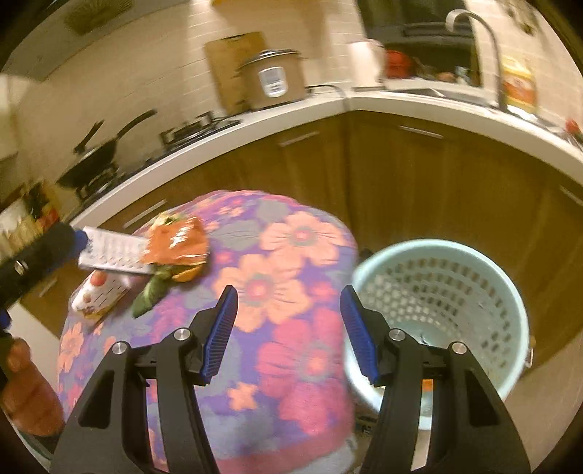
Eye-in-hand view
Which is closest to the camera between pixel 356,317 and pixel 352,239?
pixel 356,317
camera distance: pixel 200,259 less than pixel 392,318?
yes
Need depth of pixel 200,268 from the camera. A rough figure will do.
27 centimetres
